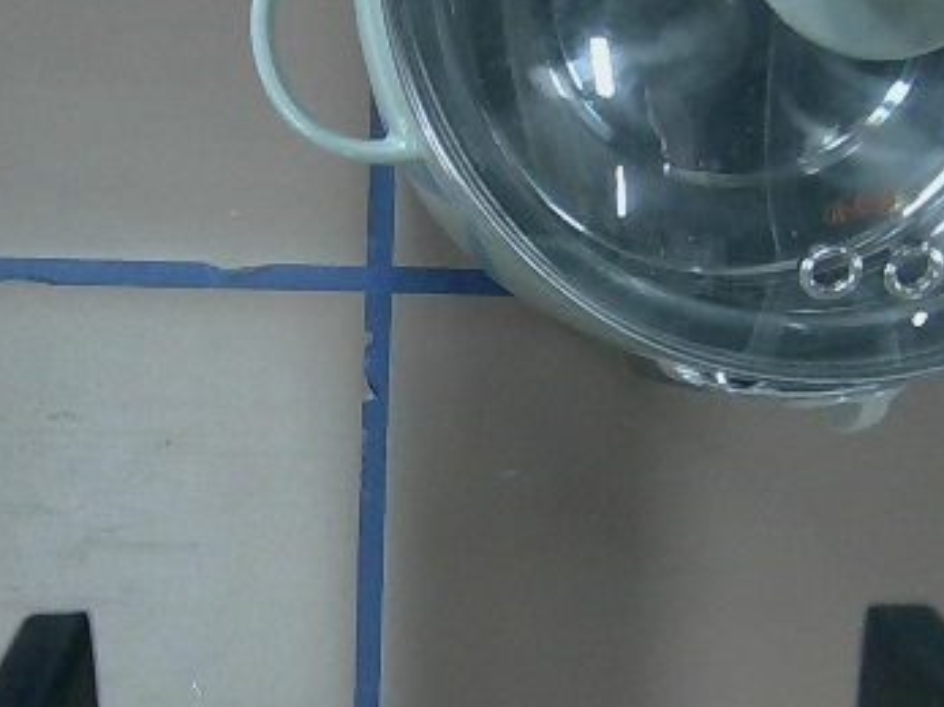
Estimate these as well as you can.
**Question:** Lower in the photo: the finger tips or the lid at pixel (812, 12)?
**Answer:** the finger tips

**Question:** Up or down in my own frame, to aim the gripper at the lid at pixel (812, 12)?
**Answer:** up

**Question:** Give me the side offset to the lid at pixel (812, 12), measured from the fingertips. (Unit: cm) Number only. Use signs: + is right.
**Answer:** 8.4

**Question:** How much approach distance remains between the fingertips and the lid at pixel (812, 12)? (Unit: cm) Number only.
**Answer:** 15.8

